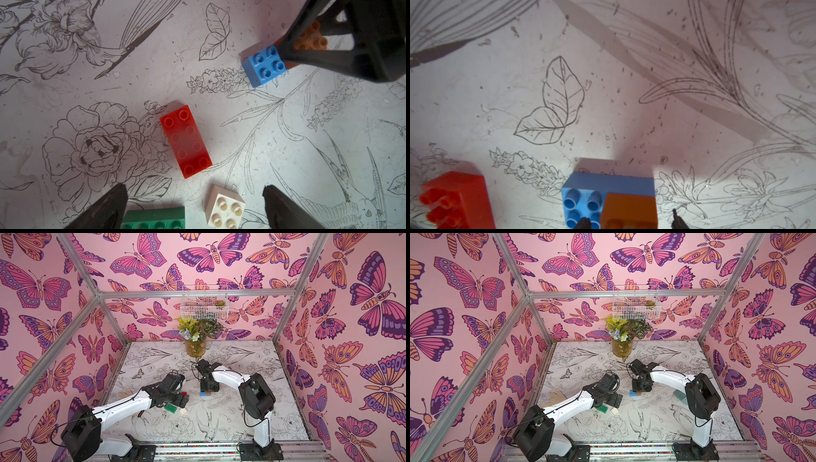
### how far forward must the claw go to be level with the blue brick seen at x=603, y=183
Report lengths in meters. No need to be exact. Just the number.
0.02

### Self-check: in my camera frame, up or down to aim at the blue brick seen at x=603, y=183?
up

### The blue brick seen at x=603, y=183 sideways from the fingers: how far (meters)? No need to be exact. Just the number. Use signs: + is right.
-0.02

